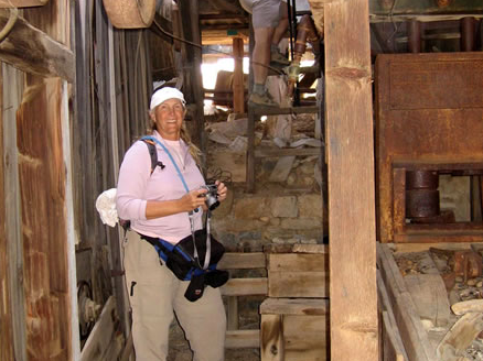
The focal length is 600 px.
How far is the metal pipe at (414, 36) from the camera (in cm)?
448.4
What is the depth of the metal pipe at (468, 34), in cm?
442.6
